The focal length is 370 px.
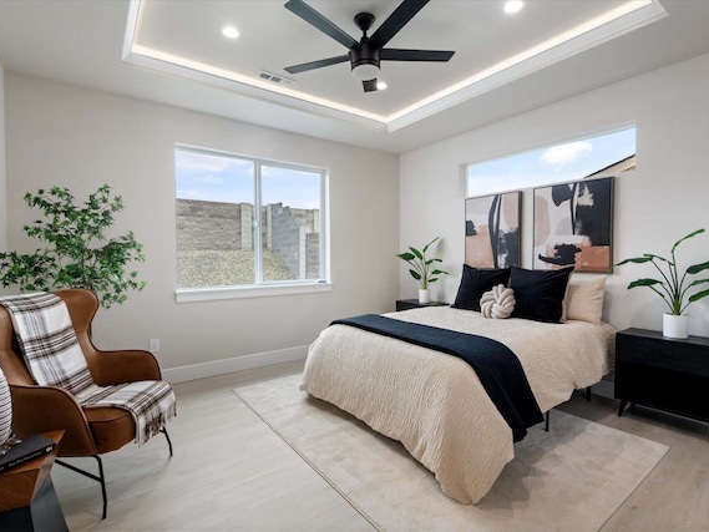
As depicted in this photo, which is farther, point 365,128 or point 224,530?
point 365,128

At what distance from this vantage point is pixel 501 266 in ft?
13.0

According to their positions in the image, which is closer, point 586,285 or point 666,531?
point 666,531

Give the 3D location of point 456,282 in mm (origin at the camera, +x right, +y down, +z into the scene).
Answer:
(1229, 195, 4518)

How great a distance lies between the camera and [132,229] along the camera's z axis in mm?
3355

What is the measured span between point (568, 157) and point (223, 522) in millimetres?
3854

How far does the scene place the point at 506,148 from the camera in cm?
393

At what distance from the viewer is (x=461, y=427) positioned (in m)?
1.93

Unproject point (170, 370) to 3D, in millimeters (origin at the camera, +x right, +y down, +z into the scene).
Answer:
(-1752, 994, 3554)

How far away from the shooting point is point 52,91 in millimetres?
3003

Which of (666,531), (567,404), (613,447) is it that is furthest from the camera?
(567,404)

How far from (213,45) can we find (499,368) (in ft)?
9.71

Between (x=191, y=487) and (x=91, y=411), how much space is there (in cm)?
65

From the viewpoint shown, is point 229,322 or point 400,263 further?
point 400,263

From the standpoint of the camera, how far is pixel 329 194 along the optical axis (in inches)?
182

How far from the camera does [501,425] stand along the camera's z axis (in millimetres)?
1933

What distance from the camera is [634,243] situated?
121 inches

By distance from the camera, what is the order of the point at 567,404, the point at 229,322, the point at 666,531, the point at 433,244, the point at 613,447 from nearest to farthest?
the point at 666,531 < the point at 613,447 < the point at 567,404 < the point at 229,322 < the point at 433,244

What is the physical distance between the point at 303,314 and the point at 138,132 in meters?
2.47

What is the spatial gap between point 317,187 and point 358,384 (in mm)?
2757

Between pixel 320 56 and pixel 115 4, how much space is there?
1.39 m

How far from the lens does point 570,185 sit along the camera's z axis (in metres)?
3.42

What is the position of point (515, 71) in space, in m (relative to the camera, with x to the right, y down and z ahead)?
(1.28, -1.55, 3.00)
